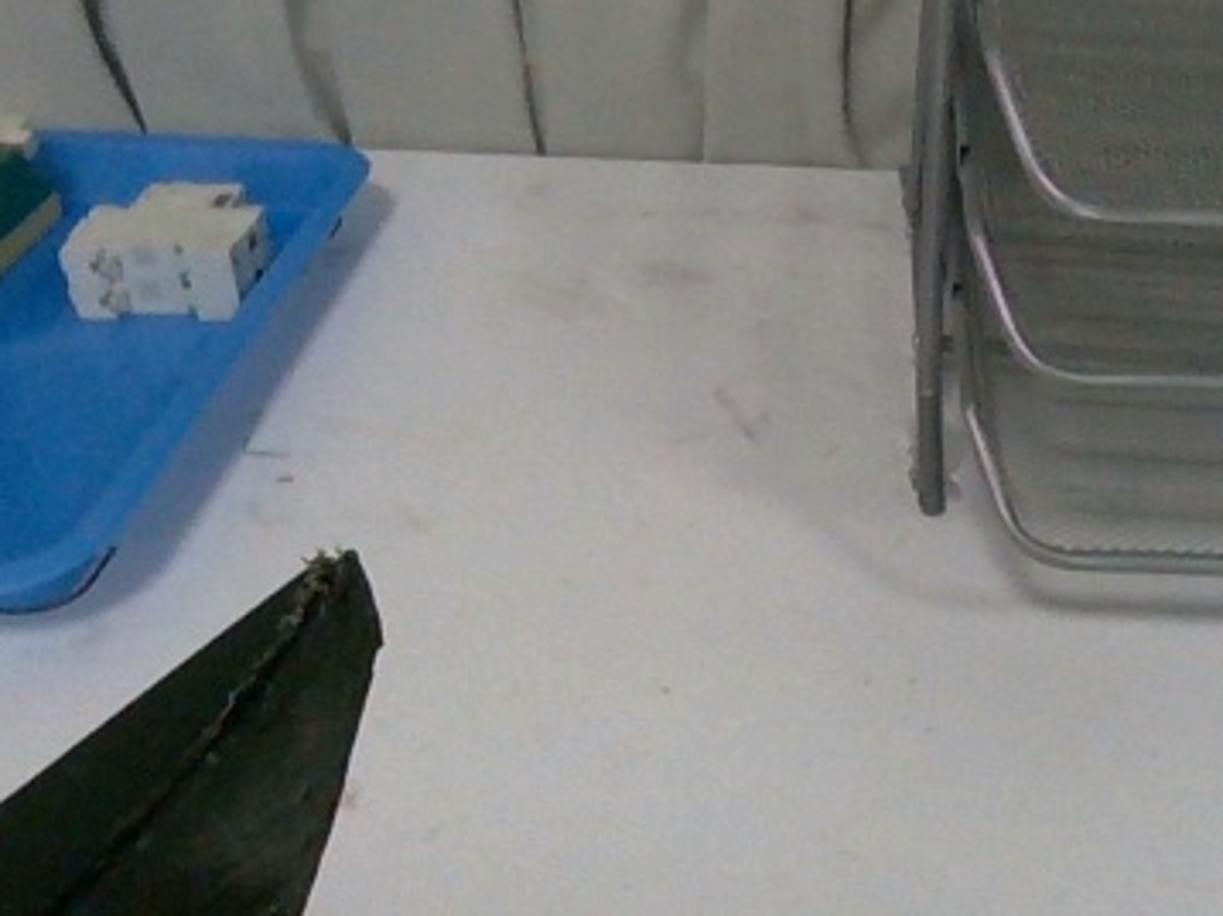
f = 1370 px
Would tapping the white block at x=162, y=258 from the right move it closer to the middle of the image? no
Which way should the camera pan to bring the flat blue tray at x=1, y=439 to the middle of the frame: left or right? left
